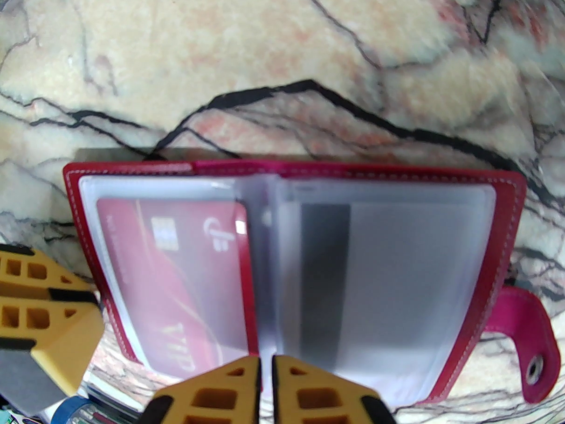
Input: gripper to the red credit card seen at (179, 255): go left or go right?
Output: Left, no doubt.
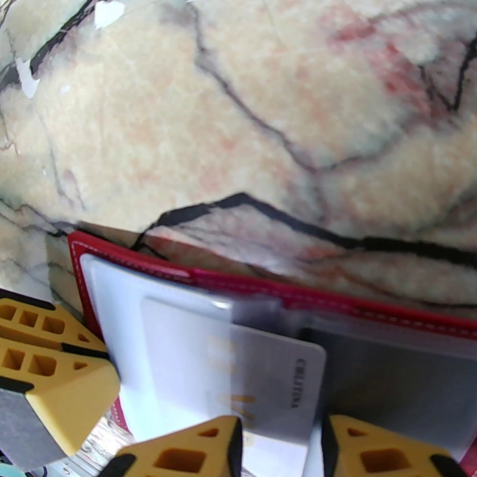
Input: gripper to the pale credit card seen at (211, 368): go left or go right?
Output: Left, no doubt.
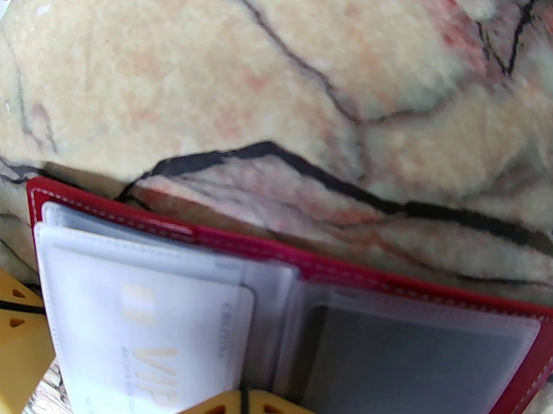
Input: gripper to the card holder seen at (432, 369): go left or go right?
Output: Right, no doubt.
